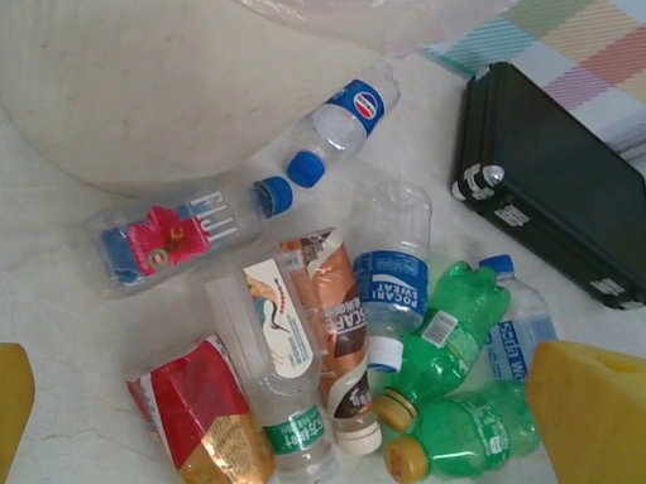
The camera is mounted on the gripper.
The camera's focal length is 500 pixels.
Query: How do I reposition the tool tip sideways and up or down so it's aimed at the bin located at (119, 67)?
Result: 2.9 inches left and 0.7 inches up.
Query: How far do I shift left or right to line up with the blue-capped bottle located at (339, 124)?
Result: 2.3 inches right.
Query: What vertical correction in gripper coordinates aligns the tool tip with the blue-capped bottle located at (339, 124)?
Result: 3.0 inches down.
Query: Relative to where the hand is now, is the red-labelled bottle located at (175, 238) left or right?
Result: Left.
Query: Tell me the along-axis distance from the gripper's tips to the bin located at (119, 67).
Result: 6.6 inches.
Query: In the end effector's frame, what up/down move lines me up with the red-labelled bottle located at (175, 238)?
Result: 3.9 inches down.
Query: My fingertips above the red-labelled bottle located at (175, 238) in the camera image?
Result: No.
